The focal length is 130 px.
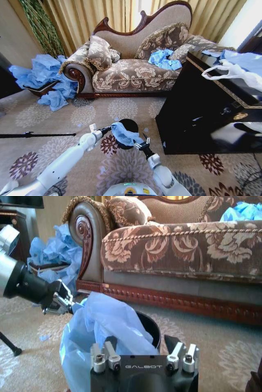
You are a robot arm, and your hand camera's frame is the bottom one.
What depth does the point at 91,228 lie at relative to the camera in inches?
37.38

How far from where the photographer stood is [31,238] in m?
1.904

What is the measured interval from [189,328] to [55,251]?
51.88 inches

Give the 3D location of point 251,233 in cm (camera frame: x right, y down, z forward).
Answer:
(54.9, -22.1, 61.2)

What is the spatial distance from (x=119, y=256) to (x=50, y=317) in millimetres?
586

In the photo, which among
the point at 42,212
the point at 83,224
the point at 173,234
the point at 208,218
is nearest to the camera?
the point at 173,234

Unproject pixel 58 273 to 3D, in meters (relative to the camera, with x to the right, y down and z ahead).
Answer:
(-0.710, -0.173, 1.276)

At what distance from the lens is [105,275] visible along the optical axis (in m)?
1.001

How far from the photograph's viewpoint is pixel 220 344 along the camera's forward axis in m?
0.718

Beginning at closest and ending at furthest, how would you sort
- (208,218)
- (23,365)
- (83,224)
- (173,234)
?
1. (23,365)
2. (173,234)
3. (83,224)
4. (208,218)

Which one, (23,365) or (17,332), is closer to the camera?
(23,365)

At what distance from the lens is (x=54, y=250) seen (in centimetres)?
131.8

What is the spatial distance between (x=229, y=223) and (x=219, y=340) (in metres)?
0.470

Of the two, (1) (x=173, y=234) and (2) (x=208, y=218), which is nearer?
(1) (x=173, y=234)

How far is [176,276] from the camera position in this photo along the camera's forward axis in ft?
2.492

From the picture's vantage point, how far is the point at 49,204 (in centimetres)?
198.9

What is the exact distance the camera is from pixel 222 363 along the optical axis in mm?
613

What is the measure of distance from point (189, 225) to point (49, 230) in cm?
211.9

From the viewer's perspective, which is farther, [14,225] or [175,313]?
[14,225]

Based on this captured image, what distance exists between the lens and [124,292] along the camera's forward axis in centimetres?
96.9

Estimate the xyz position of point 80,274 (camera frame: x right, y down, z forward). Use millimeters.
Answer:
(-412, -134, 1068)

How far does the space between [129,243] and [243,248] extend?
1.901 feet

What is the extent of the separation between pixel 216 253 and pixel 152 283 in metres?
0.383
